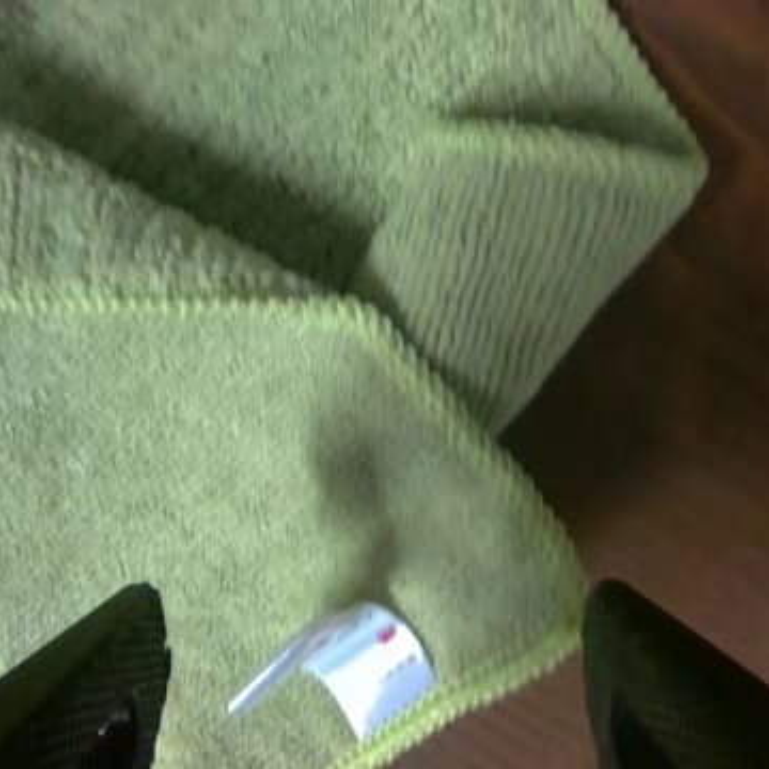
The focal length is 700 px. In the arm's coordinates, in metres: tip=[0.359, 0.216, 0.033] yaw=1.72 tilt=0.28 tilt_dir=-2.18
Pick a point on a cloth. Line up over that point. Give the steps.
Cloth: at (165, 257)
Spot straight below the gripper: (401, 535)
Offset right in the picture ~ -0.037 m
Offset up in the picture ~ 0.049 m
Picture right, in the arm's axes = (cos(yaw), sin(yaw)) = (cos(1.72), sin(1.72)) = (-0.149, 0.989)
Picture up, in the arm's axes = (-sin(yaw), cos(yaw)) = (-0.989, -0.149)
Move = offset right * picture right + offset up * picture up = -0.037 * (-0.149, 0.989) + 0.049 * (-0.989, -0.149) = (-0.043, -0.044) m
Goal = tip + move = (0.359, 0.216) + (-0.043, -0.044) = (0.316, 0.172) m
Distance to move = sqrt((-0.043)**2 + (-0.044)**2) = 0.062 m
Lined up before moving (within 0.02 m)? 0.062 >= 0.02, so no
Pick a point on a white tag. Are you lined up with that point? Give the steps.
White tag: at (355, 650)
Spot straight below the gripper: (401, 535)
Offset right in the picture ~ -0.008 m
Offset up in the picture ~ -0.024 m
Picture right, in the arm's axes = (cos(yaw), sin(yaw)) = (cos(1.72), sin(1.72)) = (-0.149, 0.989)
Picture up, in the arm's axes = (-sin(yaw), cos(yaw)) = (-0.989, -0.149)
Move = offset right * picture right + offset up * picture up = -0.008 * (-0.149, 0.989) + (-0.024) * (-0.989, -0.149) = (0.025, -0.004) m
Goal = tip + move = (0.359, 0.216) + (0.025, -0.004) = (0.384, 0.212) m
Distance to move = sqrt(0.025**2 + (-0.004)**2) = 0.025 m
Lined up (within 0.02 m)? 0.025 >= 0.02, so no
